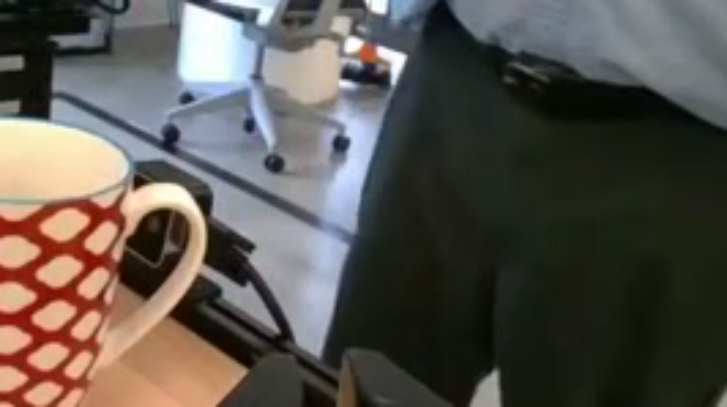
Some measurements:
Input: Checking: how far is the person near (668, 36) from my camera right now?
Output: 0.628m
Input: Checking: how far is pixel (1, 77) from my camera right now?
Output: 0.820m
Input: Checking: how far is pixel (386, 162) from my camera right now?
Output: 0.810m
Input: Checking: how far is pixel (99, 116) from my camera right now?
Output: 3.167m
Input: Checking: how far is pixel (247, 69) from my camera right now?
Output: 3.351m
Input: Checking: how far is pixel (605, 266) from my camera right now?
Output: 0.685m
